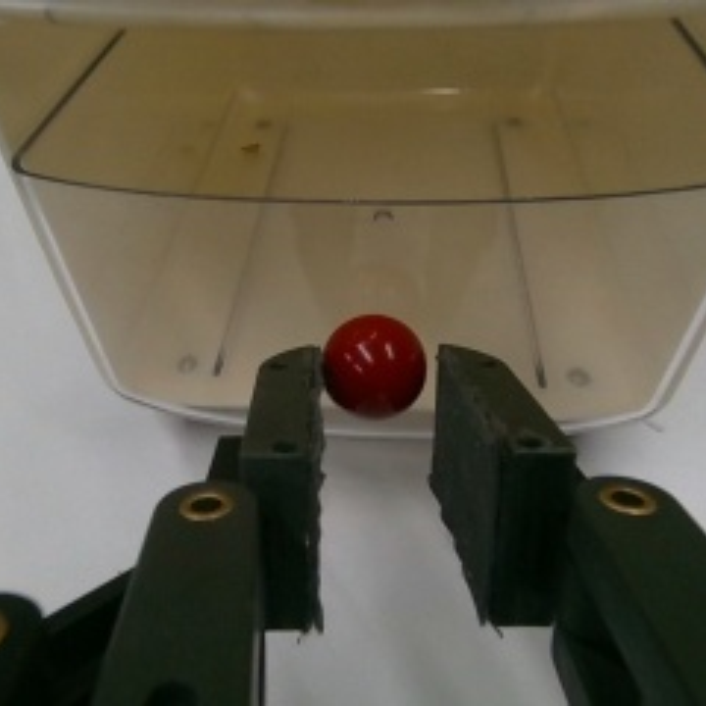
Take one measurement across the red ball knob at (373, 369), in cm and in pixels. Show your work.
Actual size ~ 1.6 cm
Endpoints: (373, 316), (373, 416)
Size in the image = 416 - 316 = 100 px
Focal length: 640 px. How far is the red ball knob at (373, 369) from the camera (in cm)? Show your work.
Distance = focal length * actual size / size in the image = 640 * 1.6 / 100 = 10.2 cm
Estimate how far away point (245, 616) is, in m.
0.052
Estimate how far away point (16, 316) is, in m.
0.203
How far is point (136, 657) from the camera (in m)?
0.048
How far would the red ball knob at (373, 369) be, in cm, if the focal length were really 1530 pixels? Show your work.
Distance = focal length * actual size / size in the image = 1530 * 1.6 / 100 = 24.5 cm
